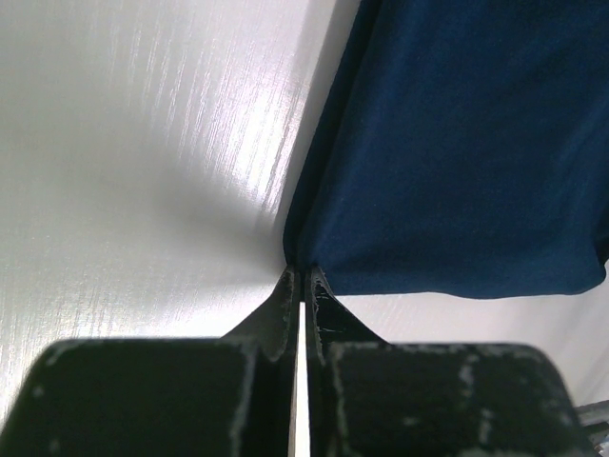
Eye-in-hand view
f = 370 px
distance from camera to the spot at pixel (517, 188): 181 millimeters
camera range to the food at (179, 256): food not visible
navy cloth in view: yes
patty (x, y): not found
